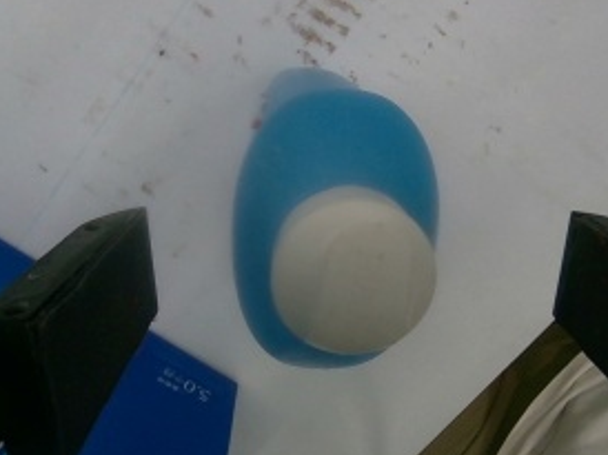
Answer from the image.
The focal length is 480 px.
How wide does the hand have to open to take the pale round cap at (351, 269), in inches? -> 1.2 inches
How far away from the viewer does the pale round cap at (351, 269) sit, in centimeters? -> 8.5 centimeters
